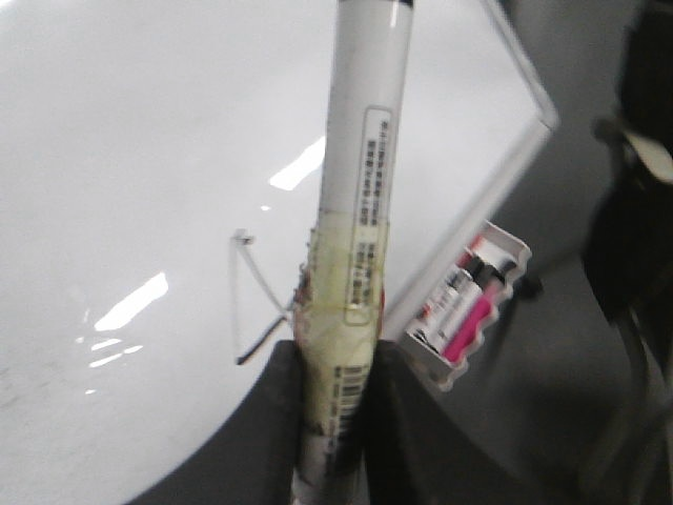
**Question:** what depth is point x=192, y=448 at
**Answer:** About 9.4 inches.

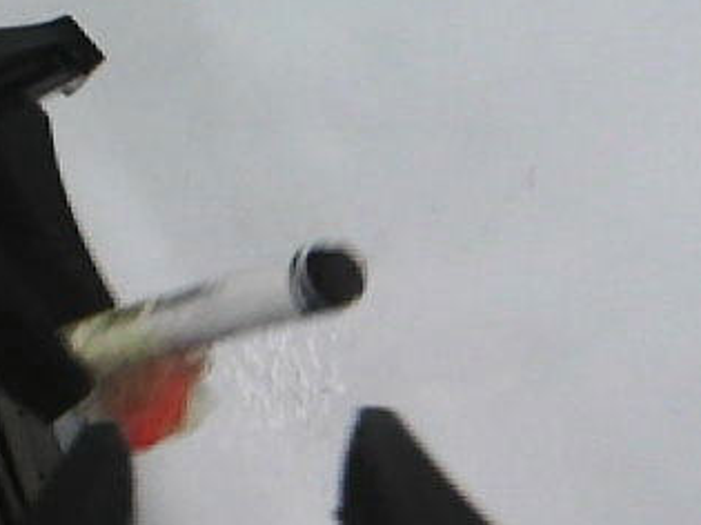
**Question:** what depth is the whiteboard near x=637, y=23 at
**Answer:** About 17.1 inches.

